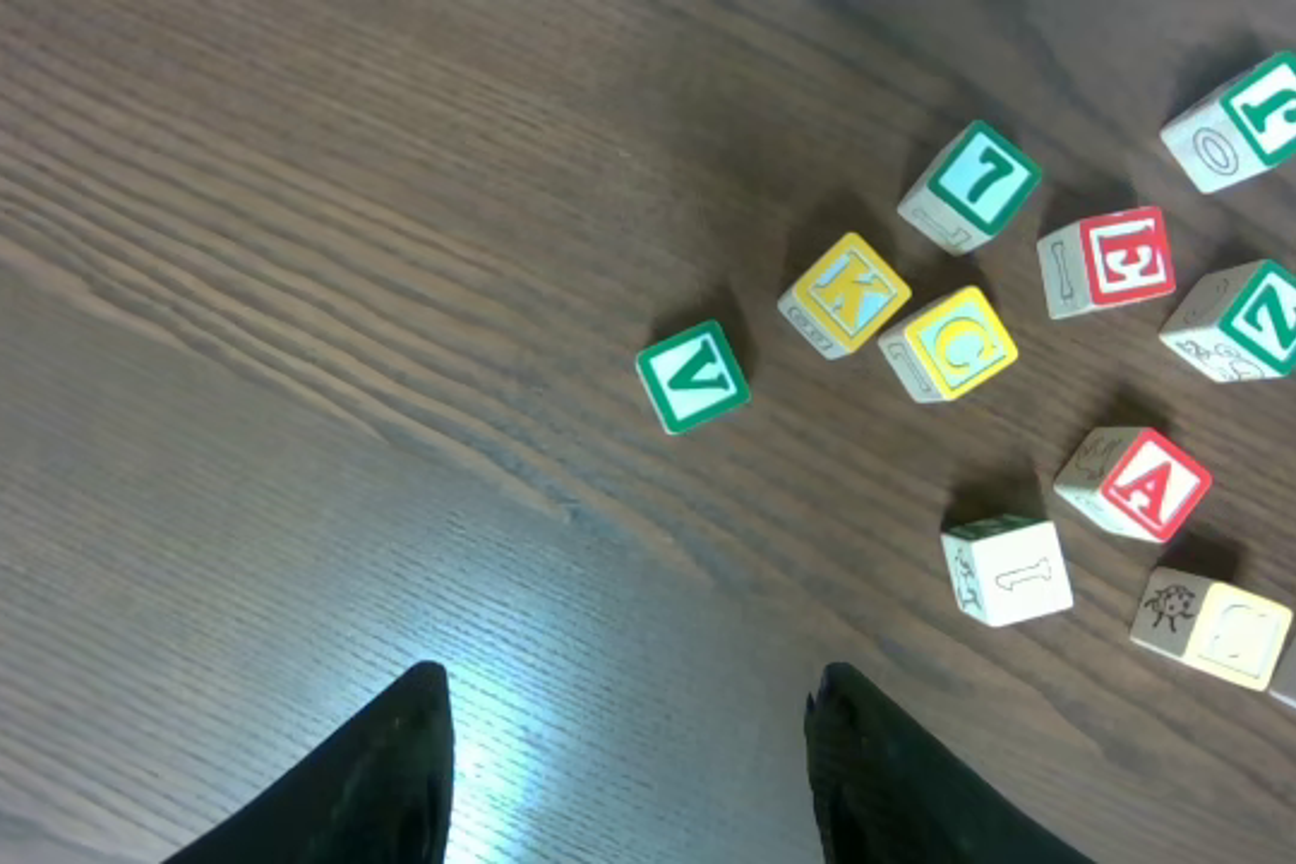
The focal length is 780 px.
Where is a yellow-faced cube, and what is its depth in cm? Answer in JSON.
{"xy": [850, 291], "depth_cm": 26.1}
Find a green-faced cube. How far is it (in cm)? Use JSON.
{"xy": [692, 373], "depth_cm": 26.2}
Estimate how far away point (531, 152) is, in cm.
29.3
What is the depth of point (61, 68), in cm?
29.5
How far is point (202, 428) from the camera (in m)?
0.294
